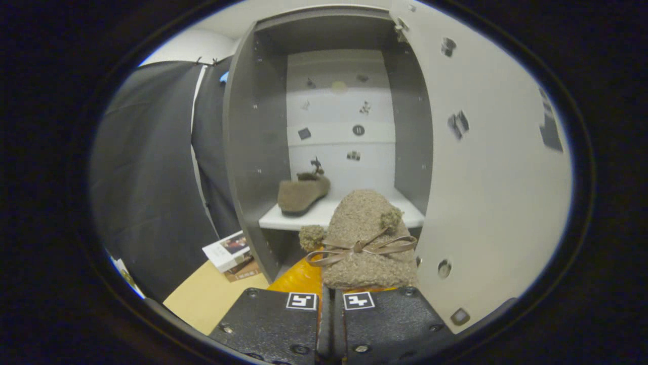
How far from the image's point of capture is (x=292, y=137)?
0.50 m

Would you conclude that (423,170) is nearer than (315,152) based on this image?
Yes

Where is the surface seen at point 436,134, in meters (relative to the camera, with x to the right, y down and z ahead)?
(0.162, -0.094, 0.199)

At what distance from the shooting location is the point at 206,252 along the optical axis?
442 mm

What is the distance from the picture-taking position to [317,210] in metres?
0.37

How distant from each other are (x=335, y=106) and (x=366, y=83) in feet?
0.48

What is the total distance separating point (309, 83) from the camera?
439mm

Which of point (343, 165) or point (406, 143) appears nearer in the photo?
point (406, 143)

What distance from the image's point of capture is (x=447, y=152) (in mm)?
179

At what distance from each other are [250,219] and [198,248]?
828mm

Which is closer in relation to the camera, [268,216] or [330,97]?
[268,216]

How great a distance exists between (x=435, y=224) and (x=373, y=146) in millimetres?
349

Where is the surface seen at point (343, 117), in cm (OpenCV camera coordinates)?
(4.7, -25.4, 46.8)

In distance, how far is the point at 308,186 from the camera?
1.109 ft

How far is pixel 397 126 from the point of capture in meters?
0.43

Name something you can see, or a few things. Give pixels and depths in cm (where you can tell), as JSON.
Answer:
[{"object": "door", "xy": [496, 167]}, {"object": "pale shelf", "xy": [314, 215], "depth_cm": 34.5}, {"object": "thin ribbon bow", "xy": [360, 248]}, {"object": "shoe cabinet", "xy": [253, 152], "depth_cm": 31.0}]

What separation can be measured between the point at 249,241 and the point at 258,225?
0.04 metres

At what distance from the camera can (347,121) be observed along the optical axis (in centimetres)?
47.1
